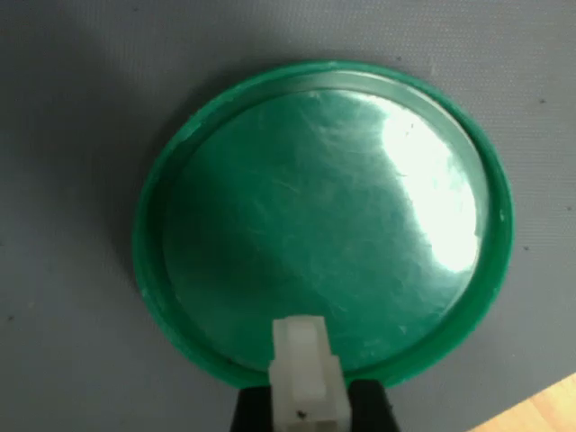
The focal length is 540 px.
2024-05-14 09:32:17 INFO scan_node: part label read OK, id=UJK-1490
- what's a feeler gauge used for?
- Measuring narrow gaps
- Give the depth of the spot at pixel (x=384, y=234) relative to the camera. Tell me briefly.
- Around 5.3 inches.
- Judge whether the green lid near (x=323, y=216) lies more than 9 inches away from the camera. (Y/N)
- N
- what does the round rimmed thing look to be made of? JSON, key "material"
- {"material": "plastic"}
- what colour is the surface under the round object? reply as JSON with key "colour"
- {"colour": "grey"}
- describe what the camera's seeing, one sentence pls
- A round green lid-like object with a raised rim sits on a grey surface, with a pale gripper finger reaching in from the bottom edge.
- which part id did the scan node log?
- The scan node logged part id UJK-1490.
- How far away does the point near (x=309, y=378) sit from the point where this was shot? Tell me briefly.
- Maybe 3.7 inches.
